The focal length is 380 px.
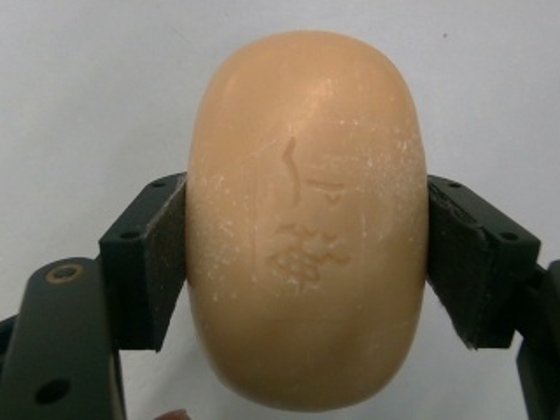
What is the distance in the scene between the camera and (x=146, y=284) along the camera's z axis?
0.07 meters

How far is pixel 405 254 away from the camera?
7.9 centimetres

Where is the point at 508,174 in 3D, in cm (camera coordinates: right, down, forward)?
(9.1, -1.4, 15.1)

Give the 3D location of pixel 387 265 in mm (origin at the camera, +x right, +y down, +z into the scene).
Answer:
(22, 11, 76)

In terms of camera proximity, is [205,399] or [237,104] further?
[205,399]

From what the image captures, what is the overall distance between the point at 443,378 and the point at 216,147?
0.415 ft

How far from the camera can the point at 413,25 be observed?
0.511 feet

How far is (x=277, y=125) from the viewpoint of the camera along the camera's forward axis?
0.07 meters

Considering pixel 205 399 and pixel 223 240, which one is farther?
pixel 205 399

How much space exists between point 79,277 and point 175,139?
0.297 ft

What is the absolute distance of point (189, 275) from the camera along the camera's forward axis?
0.280 ft

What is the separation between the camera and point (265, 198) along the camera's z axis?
73mm

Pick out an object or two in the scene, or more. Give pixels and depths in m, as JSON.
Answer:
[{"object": "peach-coloured oval soap bar", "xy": [305, 217], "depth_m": 0.072}]

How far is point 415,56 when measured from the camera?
0.507ft

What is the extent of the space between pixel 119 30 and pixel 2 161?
2.77 inches

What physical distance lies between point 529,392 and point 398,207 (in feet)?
0.13

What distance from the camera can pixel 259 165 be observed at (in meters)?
0.07
